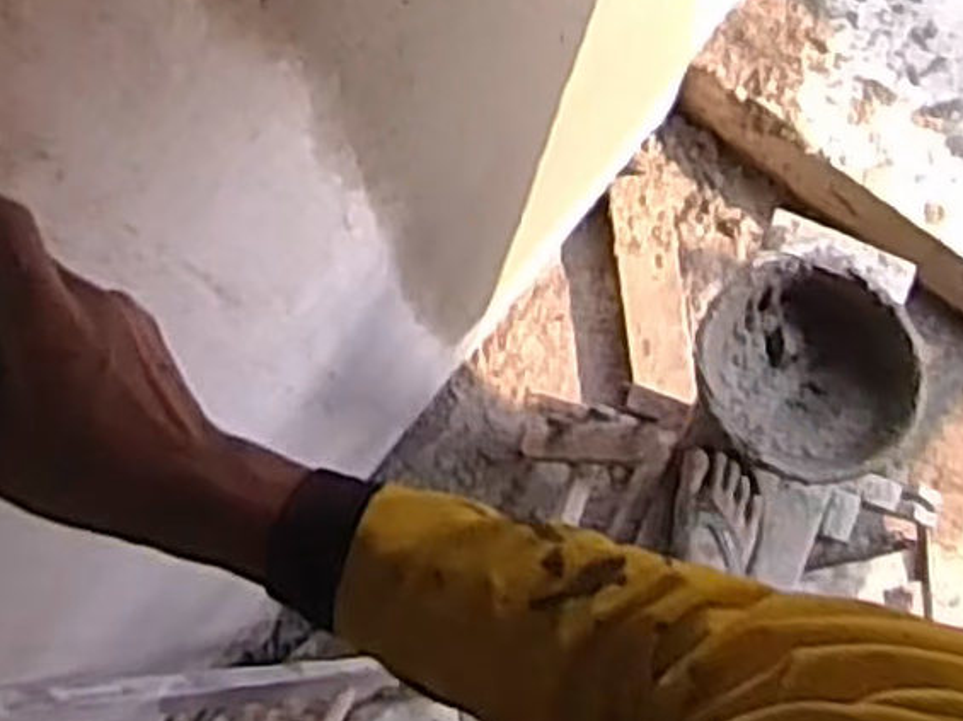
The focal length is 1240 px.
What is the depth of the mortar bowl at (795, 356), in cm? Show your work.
Edges: (694, 364), (924, 364)
Actual size ≈ 25.4 cm
Apparent size = 924 − 694 = 230 px
Depth = focal length × actual size ÷ apparent size = 1240 × 25.4 ÷ 230 = 136.9 cm
